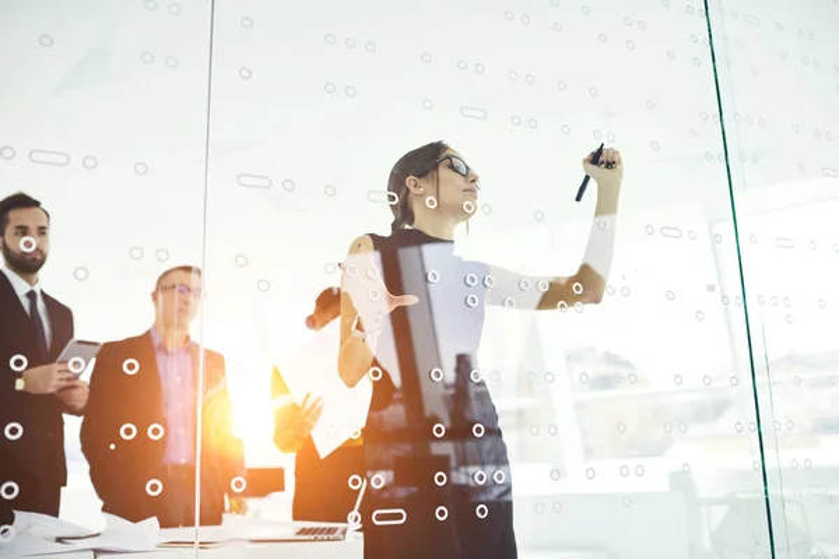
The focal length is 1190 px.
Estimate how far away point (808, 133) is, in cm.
443.8
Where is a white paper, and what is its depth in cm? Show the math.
Position in the image: (327, 389)
Edge pixels: (308, 340), (346, 440)
Apparent size = √((346 − 308)² + (440 − 340)²) = 107 px
True size ≈ 30.5 cm
Distance = focal length × true size / apparent size = 1190 × 30.5 / 107 = 339.2 cm
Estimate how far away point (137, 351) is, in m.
3.214
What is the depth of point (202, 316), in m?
3.284
